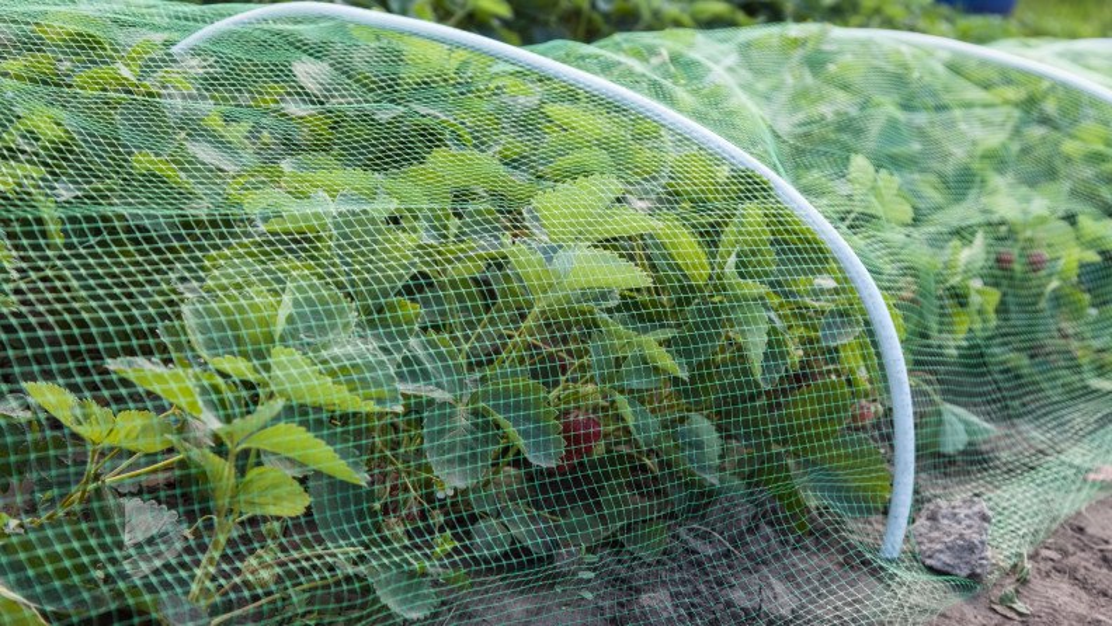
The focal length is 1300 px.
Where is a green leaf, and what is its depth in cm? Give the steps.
Pixel: (302, 449)
Endpoints: (256, 433), (364, 477)
Size in pixels = sqrt((364 - 256)^2 + (477 - 433)^2) = 117 px
Real size ≈ 6.0 cm
Depth = focal length * real size / size in pixels = 1300 * 6.0 / 117 = 66.7 cm
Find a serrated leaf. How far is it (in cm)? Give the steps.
Pixel: (588, 212)
Endpoints: (534, 208), (659, 223)
Size in pixels = sqrt((659 - 534)^2 + (223 - 208)^2) = 126 px
Real size ≈ 8.3 cm
Depth = focal length * real size / size in pixels = 1300 * 8.3 / 126 = 85.6 cm
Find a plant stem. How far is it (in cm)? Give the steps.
Pixel: (288, 560)
Endpoints: (216, 593), (360, 549)
Size in pixels = sqrt((360 - 216)^2 + (593 - 549)^2) = 151 px
Real size ≈ 8.3 cm
Depth = focal length * real size / size in pixels = 1300 * 8.3 / 151 = 71.5 cm
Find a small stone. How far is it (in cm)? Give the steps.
Pixel: (955, 538)
Endpoints: (931, 503), (983, 576)
Size in pixels = sqrt((983 - 931)^2 + (576 - 503)^2) = 90 px
Real size ≈ 6.4 cm
Depth = focal length * real size / size in pixels = 1300 * 6.4 / 90 = 92.4 cm
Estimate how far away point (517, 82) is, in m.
1.003
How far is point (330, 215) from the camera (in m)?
0.793
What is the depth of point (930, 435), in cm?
100.6
